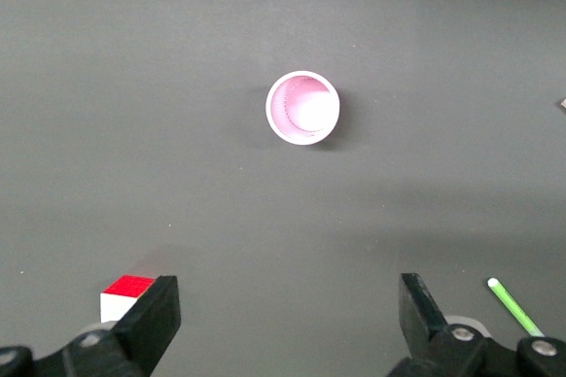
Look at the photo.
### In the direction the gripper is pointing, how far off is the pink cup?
15.4 inches.

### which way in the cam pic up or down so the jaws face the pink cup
Up.

